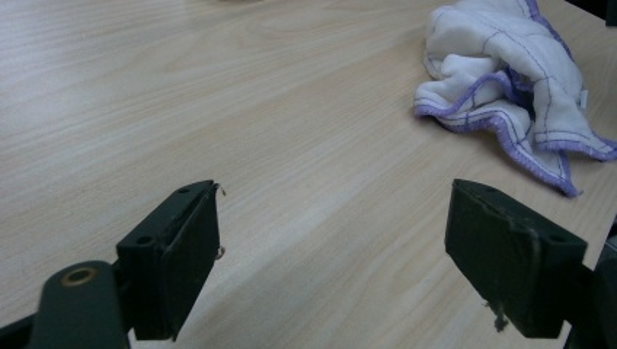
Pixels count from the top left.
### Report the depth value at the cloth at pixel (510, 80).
19.4 cm

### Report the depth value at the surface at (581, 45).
34.7 cm

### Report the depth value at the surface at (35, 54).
17.6 cm

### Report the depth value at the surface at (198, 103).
17.9 cm

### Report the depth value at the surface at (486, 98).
19.8 cm

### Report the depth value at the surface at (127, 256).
6.2 cm

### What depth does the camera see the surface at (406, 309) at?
13.3 cm

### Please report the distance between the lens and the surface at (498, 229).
7.4 cm

